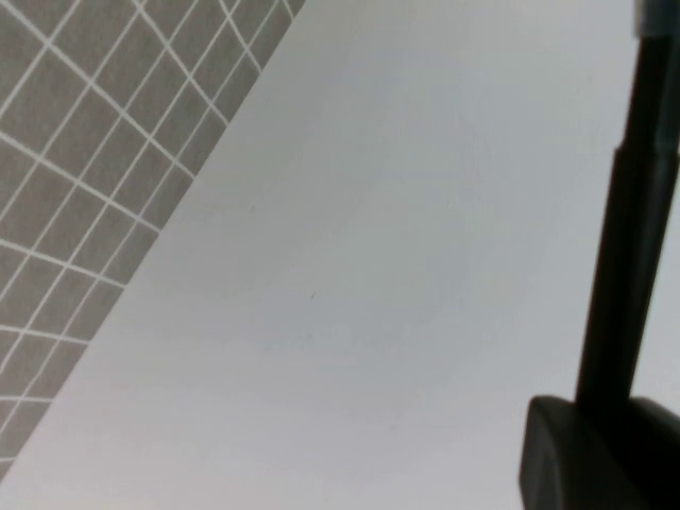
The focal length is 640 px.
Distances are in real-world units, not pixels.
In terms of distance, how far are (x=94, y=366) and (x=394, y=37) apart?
41.6 cm

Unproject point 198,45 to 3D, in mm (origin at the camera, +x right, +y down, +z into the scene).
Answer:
(-116, -186, 538)

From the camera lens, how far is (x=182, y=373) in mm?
575

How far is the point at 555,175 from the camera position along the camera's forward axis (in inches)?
21.96

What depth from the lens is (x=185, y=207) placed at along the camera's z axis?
0.617 meters

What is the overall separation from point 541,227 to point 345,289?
0.175 meters

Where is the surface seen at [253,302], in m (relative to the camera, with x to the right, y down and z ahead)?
(-0.077, 0.030, 0.581)

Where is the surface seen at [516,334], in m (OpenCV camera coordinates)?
(0.147, 0.054, 0.533)

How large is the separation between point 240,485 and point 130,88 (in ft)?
1.087

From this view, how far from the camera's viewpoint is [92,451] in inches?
22.50

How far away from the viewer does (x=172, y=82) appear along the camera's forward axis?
53.3 cm

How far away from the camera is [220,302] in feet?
1.921

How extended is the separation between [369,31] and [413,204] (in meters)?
0.181

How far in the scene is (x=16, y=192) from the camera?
442 mm

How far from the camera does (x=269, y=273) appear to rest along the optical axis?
585 mm

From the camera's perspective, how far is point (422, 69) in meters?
0.605

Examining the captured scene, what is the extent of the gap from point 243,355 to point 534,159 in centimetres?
30.8

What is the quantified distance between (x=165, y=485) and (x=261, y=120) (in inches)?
13.47
